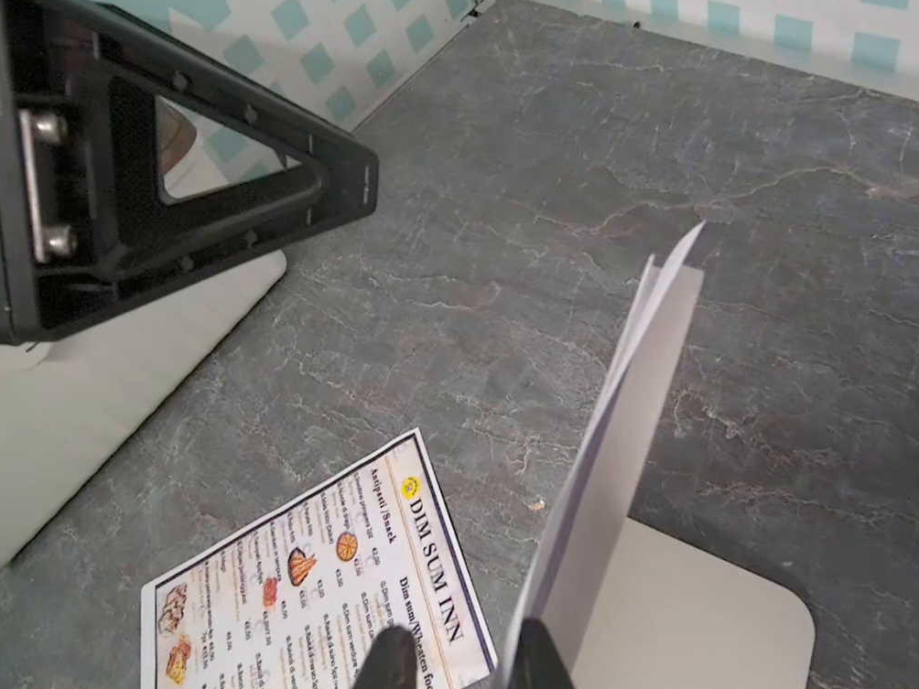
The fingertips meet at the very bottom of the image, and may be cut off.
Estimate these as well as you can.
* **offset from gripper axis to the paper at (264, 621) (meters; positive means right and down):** (-0.117, 0.219)
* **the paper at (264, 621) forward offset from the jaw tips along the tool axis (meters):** 0.187
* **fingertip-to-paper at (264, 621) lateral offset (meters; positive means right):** -0.117
